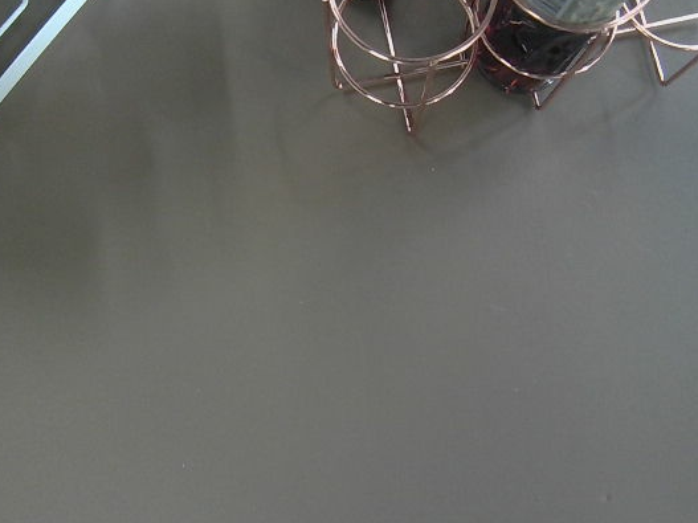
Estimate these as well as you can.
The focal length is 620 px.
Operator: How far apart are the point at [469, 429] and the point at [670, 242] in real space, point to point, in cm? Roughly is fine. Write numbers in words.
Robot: Nineteen centimetres
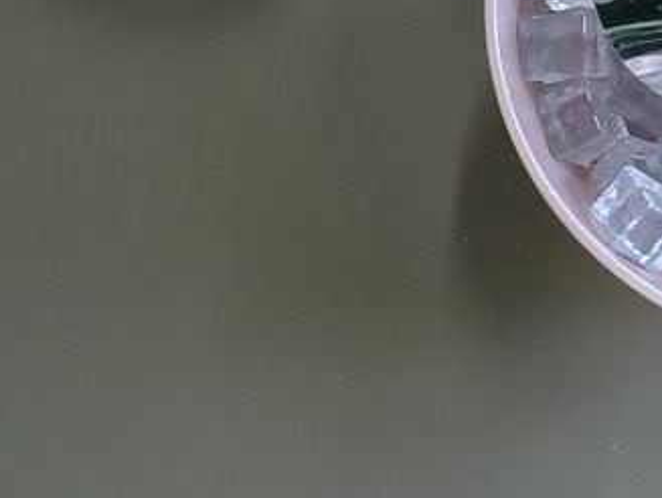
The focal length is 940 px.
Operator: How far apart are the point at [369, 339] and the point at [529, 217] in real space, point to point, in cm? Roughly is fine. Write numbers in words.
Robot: Eight centimetres
